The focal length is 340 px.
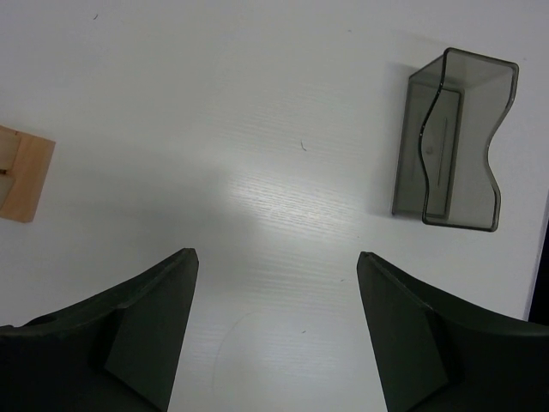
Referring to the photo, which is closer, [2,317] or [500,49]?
[2,317]

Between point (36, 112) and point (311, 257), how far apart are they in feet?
0.940

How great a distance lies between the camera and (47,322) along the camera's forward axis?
0.073m

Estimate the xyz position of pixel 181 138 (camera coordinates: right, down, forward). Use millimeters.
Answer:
(-94, -67, 318)

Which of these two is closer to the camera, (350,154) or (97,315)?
(97,315)

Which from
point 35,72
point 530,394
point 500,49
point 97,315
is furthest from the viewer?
point 500,49

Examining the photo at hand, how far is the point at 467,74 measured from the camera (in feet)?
1.106

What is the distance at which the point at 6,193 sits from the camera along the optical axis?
0.911ft

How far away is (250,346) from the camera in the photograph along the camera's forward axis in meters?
0.340

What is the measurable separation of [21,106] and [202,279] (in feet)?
0.724

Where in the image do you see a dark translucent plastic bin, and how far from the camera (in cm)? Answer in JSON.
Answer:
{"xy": [455, 142], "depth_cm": 37.2}

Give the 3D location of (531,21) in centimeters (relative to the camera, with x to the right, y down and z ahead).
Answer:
(28.8, -21.8, 38.5)

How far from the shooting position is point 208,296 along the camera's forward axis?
1.081 feet

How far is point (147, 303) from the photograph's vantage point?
3.73 inches

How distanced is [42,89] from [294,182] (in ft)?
0.793

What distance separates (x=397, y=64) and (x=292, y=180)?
16.9 cm

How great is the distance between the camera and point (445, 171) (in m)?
0.371

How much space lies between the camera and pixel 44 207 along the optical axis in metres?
0.298
